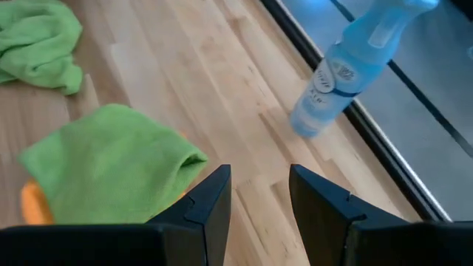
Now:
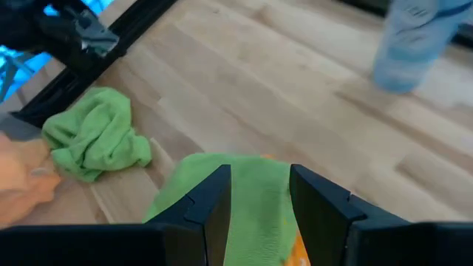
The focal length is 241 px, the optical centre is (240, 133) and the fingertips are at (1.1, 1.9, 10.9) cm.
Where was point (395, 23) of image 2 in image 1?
[312, 82]
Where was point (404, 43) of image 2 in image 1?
[313, 99]
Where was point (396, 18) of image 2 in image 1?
[313, 79]
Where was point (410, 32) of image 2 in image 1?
[318, 94]
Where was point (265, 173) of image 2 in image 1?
[171, 144]
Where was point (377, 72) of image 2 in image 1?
[293, 113]
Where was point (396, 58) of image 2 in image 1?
[305, 109]
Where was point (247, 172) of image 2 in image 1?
[159, 138]
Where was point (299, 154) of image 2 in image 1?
[209, 147]
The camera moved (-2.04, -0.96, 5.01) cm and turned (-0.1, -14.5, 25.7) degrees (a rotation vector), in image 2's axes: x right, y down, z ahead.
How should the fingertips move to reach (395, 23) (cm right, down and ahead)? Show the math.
Match in image 1: (312, 82)
Lens distortion: small
Without the rotation = (312, 82) rotated by (0.1, 14.5, -25.7) degrees = (349, 33)
Parallax in x = 349 - 395 = -46 px
Pixels from centre = 349 - 240 = 109 px
Depth = (focal length × move right - pixels from centre × move ahead) / parallax = (241 × (-2.04) - 109 × 5.01) / (-46) = (-491.64 - 546.09) / (-46) = -1037.73 / (-46) = 22.6 cm
Right of the camera ≈ 14.7 cm
Down from the camera ≈ -10.5 cm
Offset = (right, down, depth) - fingertips = (14.7, -10.5, 22.6) - (1.1, 1.9, 10.9) = (13.6, -12.4, 11.7) cm
Between the fingers? no
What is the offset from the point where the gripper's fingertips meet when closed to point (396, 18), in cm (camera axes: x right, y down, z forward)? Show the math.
Match in image 1: (313, 79)
Lens distortion: small
Without the rotation = (313, 79) rotated by (0.1, 14.5, -25.7) degrees = (349, 30)
Parallax in x = 349 - 396 = -47 px
Pixels from centre = 349 - 240 = 109 px
Depth = (focal length × move right - pixels from centre × move ahead) / parallax = (241 × (-2.04) - 109 × 5.01) / (-47) = (-491.64 - 546.09) / (-47) = -1037.73 / (-47) = 22.1 cm
Right of the camera ≈ 14.5 cm
Down from the camera ≈ -10.8 cm
Offset = (right, down, depth) - fingertips = (14.5, -10.8, 22.1) - (1.1, 1.9, 10.9) = (13.4, -12.7, 11.2) cm
Between the fingers? no
